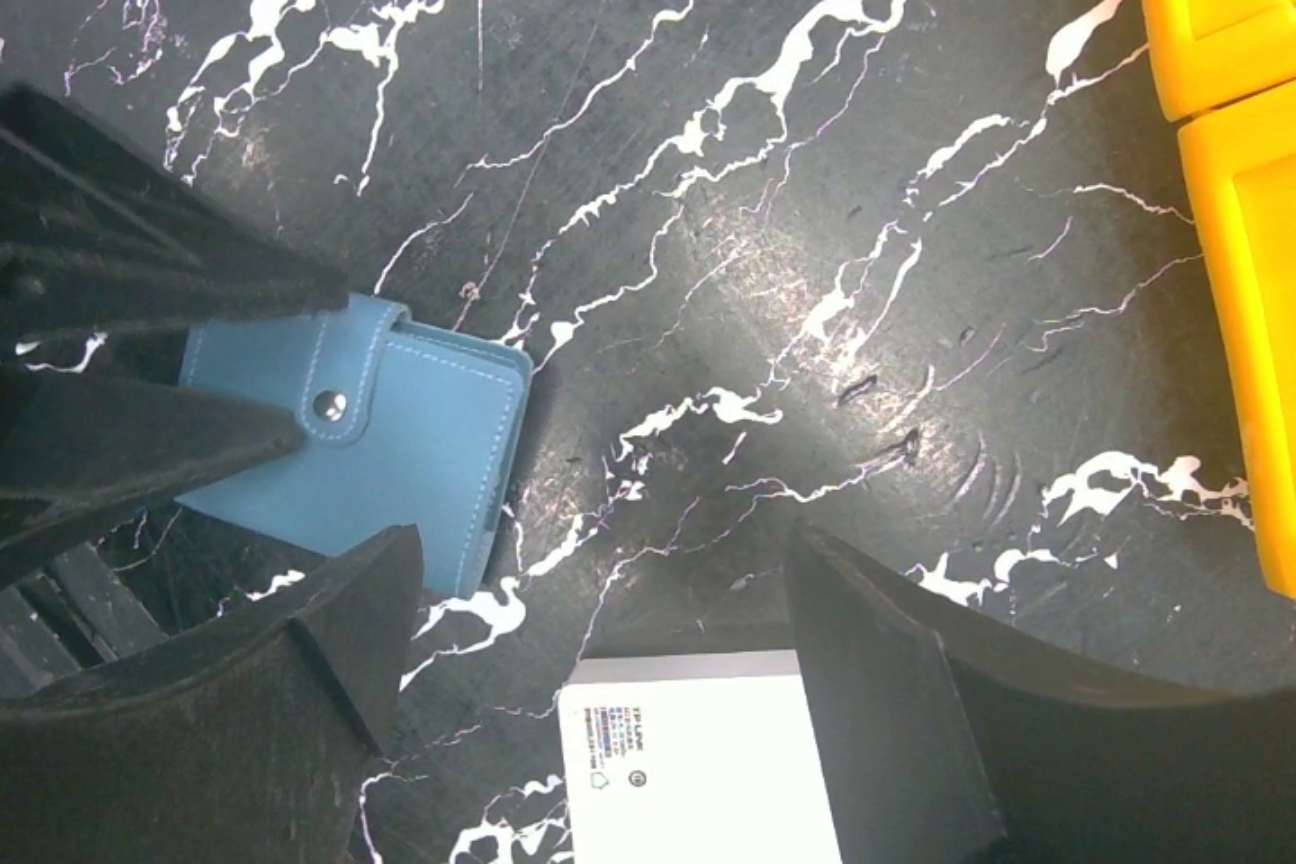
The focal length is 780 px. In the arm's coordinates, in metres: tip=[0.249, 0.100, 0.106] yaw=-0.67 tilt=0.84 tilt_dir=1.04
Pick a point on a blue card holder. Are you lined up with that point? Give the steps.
Blue card holder: pixel (400, 391)
Going straight down, the gripper lands at: (646, 489)
Offset right in the picture ≈ -0.070 m
Offset up in the picture ≈ 0.030 m
Picture right, in the arm's axes = (cos(yaw), sin(yaw)) = (cos(-0.67), sin(-0.67)) = (0.784, -0.621)
Picture up, in the arm's axes = (-sin(yaw), cos(yaw)) = (0.621, 0.784)
Move = offset right * picture right + offset up * picture up = -0.070 * (0.784, -0.621) + 0.030 * (0.621, 0.784) = (-0.036, 0.067) m
Goal = tip + move = (0.249, 0.100) + (-0.036, 0.067) = (0.213, 0.167) m
Distance to move = sqrt((-0.036)^2 + 0.067^2) = 0.076 m
Lined up (within 0.02 m)? 0.076 >= 0.02, so no
